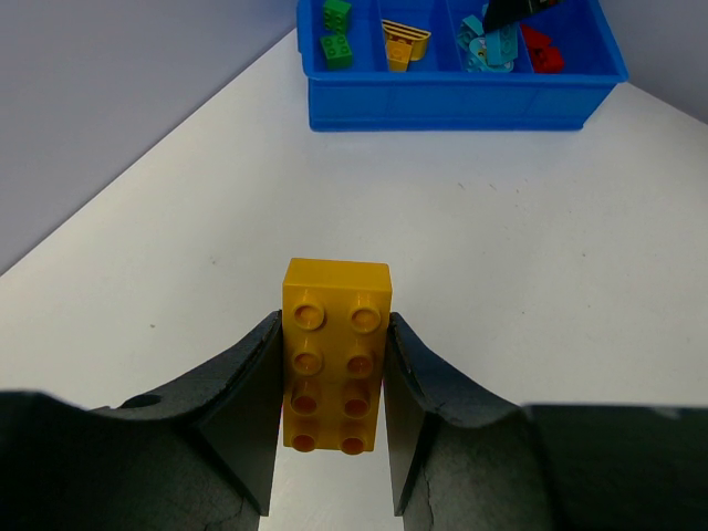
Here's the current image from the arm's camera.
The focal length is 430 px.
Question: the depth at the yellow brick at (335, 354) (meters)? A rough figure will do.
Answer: 0.13 meters

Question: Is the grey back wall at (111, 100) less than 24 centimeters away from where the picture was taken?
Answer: No

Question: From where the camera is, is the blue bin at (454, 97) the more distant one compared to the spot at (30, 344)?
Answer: Yes

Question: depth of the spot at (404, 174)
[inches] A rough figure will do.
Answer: 19 inches

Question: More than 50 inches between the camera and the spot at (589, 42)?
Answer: No

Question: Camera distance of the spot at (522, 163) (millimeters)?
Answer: 505 millimeters

